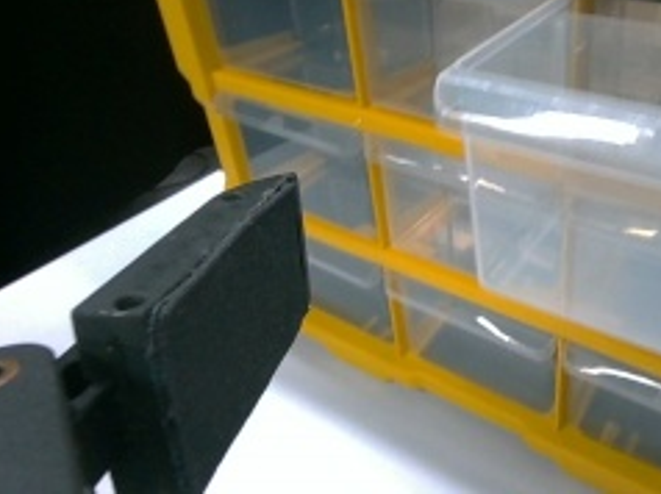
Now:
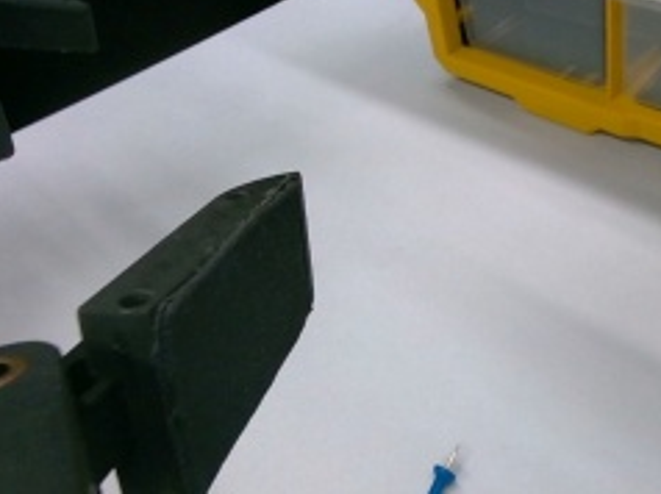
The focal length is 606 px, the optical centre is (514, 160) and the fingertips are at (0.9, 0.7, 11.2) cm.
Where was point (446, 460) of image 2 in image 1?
out of view
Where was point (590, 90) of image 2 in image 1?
[384, 345]
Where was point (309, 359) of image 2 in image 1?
out of view
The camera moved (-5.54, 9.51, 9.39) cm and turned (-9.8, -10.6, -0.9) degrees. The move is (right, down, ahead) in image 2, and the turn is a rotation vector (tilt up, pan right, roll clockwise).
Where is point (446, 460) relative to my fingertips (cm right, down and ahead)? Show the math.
In image 1: out of view, so can't triangulate
Depth ~ 22.3 cm
Right of the camera ~ -2.5 cm
Down from the camera ~ 11.2 cm
From the fingertips = (right, down, depth) - fingertips = (-2.5, 11.2, 22.3) - (0.9, 0.7, 11.2) = (-3.4, 10.5, 11.1) cm
Is that point where the fingertips would close? no
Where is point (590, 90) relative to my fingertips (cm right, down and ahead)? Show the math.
In image 1: (384, 345)
Lens distortion: small
Without the rotation = (384, 345) rotated by (9.8, 10.6, 0.9) degrees = (499, 232)
Parallax in y = 232 - 90 = 142 px
Pixels from centre = 232 - 160 = 72 px
Depth = (focal length * move down - pixels from centre * move ahead) / parallax = (606 * 9.51 - 72 * 9.39) / 142 = (5763.06 - 676.08) / 142 = 5086.98 / 142 = 35.8 cm
Right of the camera = (x - centre x) * depth / focal length = (590 - 514) * 35.8 / 606 = 4.5 cm
Down from the camera = (y - centre y) * depth / focal length = (90 - 160) * 35.8 / 606 = -4.1 cm
From the fingertips = (right, down, depth) - fingertips = (4.5, -4.1, 35.8) - (0.9, 0.7, 11.2) = (3.6, -4.8, 24.6) cm
Is that point where the fingertips would close? no
